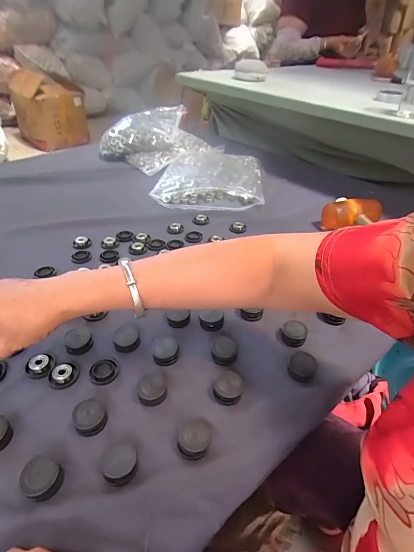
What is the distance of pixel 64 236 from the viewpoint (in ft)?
2.015

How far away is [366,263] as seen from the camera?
9.72 inches

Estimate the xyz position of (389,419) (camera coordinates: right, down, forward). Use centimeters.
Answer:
(14.7, 11.5, 26.4)

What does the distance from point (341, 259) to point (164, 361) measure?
0.798 ft

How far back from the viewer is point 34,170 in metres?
0.825

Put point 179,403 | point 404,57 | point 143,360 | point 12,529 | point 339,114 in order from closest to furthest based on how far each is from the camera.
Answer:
point 12,529
point 179,403
point 143,360
point 339,114
point 404,57

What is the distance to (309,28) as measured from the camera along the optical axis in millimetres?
1571

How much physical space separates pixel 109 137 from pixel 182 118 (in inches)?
10.57

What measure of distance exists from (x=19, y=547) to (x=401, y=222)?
1.270 ft

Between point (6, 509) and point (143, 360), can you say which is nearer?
point (6, 509)

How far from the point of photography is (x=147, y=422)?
35.0 cm

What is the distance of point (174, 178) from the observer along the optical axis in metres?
0.762

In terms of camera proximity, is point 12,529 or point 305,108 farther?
point 305,108

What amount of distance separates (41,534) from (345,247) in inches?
13.32

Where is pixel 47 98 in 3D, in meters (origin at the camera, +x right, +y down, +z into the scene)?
(-1.016, -1.129, 2.093)

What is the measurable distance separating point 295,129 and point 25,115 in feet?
6.796

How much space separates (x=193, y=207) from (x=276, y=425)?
19.50 inches

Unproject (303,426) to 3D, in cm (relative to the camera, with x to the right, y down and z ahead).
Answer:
(10.4, 16.3, 35.4)

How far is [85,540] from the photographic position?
0.870 feet

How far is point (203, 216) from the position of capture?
671mm

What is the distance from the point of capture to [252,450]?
1.058 ft

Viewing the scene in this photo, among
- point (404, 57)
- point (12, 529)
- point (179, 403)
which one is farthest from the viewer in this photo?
point (404, 57)

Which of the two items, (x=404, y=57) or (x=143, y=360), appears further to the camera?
(x=404, y=57)
